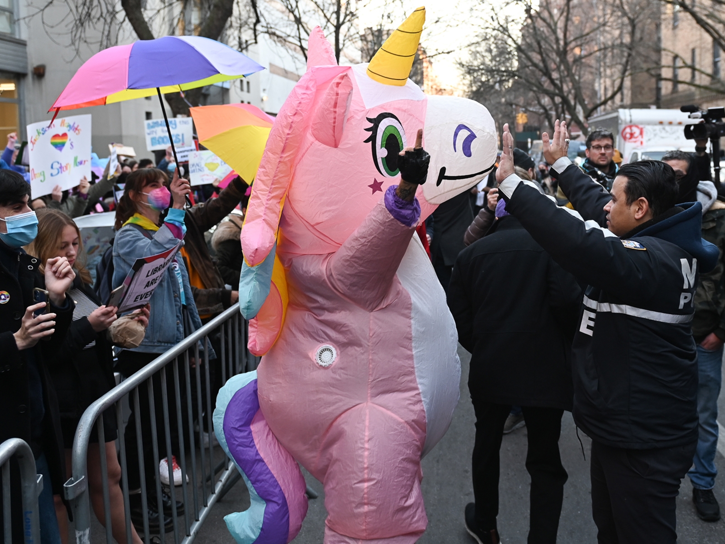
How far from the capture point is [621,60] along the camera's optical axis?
33.0 meters

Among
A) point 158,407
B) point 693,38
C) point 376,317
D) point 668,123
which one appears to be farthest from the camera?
point 693,38

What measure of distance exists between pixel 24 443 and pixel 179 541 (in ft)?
6.51

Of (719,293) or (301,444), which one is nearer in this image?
(301,444)

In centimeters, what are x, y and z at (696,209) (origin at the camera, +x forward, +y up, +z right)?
(283, 26, 138)

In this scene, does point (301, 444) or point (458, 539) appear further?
point (458, 539)

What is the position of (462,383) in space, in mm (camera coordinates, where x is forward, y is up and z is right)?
(6792, -1101, 990)

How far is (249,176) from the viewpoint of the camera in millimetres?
3255

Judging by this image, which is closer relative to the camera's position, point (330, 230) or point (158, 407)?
point (330, 230)

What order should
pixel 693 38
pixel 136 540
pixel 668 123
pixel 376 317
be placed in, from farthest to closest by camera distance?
pixel 693 38 → pixel 668 123 → pixel 136 540 → pixel 376 317

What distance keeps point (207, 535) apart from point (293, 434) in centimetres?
171

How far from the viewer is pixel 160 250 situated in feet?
13.3

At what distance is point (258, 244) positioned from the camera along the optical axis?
7.99 ft

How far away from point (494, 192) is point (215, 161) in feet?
14.1

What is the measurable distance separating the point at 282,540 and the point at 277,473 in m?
0.26

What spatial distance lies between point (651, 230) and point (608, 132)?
11.5 feet

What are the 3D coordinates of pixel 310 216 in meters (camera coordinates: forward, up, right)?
(2.69, 0.22, -0.20)

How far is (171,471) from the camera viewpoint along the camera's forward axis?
3517 millimetres

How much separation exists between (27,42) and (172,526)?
1607 centimetres

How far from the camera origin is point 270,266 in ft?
8.55

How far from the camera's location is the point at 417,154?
2277 millimetres

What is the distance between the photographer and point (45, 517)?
2.86m

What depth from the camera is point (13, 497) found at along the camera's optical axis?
2.63 m
